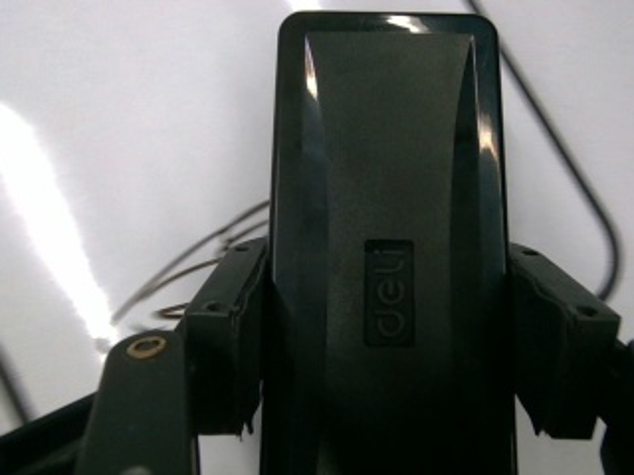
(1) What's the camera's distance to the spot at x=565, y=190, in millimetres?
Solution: Depth: 128 millimetres.
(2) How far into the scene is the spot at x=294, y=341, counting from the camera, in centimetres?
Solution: 7.4 centimetres, roughly.
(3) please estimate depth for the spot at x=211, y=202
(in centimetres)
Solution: The camera is 11.9 centimetres from the spot at x=211, y=202.
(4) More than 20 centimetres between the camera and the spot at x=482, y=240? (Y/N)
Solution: N.
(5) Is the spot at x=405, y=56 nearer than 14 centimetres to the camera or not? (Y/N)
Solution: Y.
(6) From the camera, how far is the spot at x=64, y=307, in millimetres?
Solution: That's 112 millimetres.
